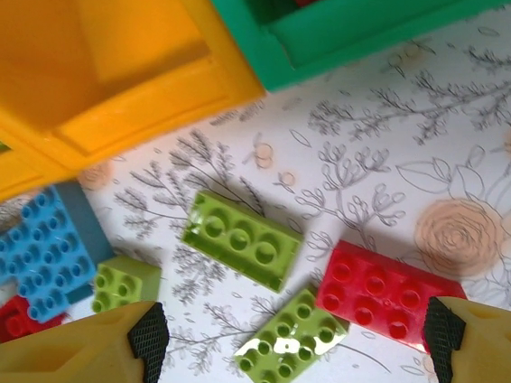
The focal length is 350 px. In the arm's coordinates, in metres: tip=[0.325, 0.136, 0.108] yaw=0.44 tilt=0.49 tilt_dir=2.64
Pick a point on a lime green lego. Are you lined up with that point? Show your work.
Lime green lego: pixel (303, 331)
Where the gripper would land: (343, 247)
Gap right in the picture ≈ -0.023 m
Gap up in the picture ≈ -0.048 m
Picture right, in the arm's axes = (cos(yaw), sin(yaw)) = (cos(0.44), sin(0.44)) = (0.905, 0.426)
Picture up, in the arm's axes = (-sin(yaw), cos(yaw)) = (-0.426, 0.905)
Move = gap right * picture right + gap up * picture up = -0.023 * (0.905, 0.426) + (-0.048) * (-0.426, 0.905) = (0.000, -0.053) m
Goal = tip + move = (0.325, 0.136) + (0.000, -0.053) = (0.325, 0.083) m
Length of the move = sqrt(0.000^2 + (-0.053)^2) = 0.053 m
Lined up (within 0.02 m)? 0.053 >= 0.02, so no
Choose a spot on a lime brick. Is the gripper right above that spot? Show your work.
Lime brick: pixel (227, 231)
Where the gripper would land: (343, 247)
Gap right in the picture ≈ -0.065 m
Gap up in the picture ≈ 0.004 m
Picture right, in the arm's axes = (cos(yaw), sin(yaw)) = (cos(0.44), sin(0.44)) = (0.905, 0.426)
Picture up, in the arm's axes = (-sin(yaw), cos(yaw)) = (-0.426, 0.905)
Move = gap right * picture right + gap up * picture up = -0.065 * (0.905, 0.426) + 0.004 * (-0.426, 0.905) = (-0.061, -0.024) m
Goal = tip + move = (0.325, 0.136) + (-0.061, -0.024) = (0.264, 0.112) m
Length of the move = sqrt((-0.061)^2 + (-0.024)^2) = 0.066 m
Lined up (within 0.02 m)? 0.066 >= 0.02, so no
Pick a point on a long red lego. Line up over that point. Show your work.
Long red lego: pixel (372, 290)
Where the gripper would land: (343, 247)
Gap right in the picture ≈ 0.013 m
Gap up in the picture ≈ -0.018 m
Picture right, in the arm's axes = (cos(yaw), sin(yaw)) = (cos(0.44), sin(0.44)) = (0.905, 0.426)
Picture up, in the arm's axes = (-sin(yaw), cos(yaw)) = (-0.426, 0.905)
Move = gap right * picture right + gap up * picture up = 0.013 * (0.905, 0.426) + (-0.018) * (-0.426, 0.905) = (0.019, -0.011) m
Goal = tip + move = (0.325, 0.136) + (0.019, -0.011) = (0.344, 0.125) m
Length of the move = sqrt(0.019^2 + (-0.011)^2) = 0.022 m
Lined up to begin with (within 0.02 m)? 0.022 >= 0.02, so no
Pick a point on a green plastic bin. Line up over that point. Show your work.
Green plastic bin: pixel (290, 43)
Where the gripper would land: (343, 247)
Gap right in the picture ≈ -0.016 m
Gap up in the picture ≈ 0.088 m
Picture right, in the arm's axes = (cos(yaw), sin(yaw)) = (cos(0.44), sin(0.44)) = (0.905, 0.426)
Picture up, in the arm's axes = (-sin(yaw), cos(yaw)) = (-0.426, 0.905)
Move = gap right * picture right + gap up * picture up = -0.016 * (0.905, 0.426) + 0.088 * (-0.426, 0.905) = (-0.052, 0.073) m
Goal = tip + move = (0.325, 0.136) + (-0.052, 0.073) = (0.273, 0.209) m
Length of the move = sqrt((-0.052)^2 + 0.073^2) = 0.090 m
Lined up to begin with (within 0.02 m)? 0.090 >= 0.02, so no
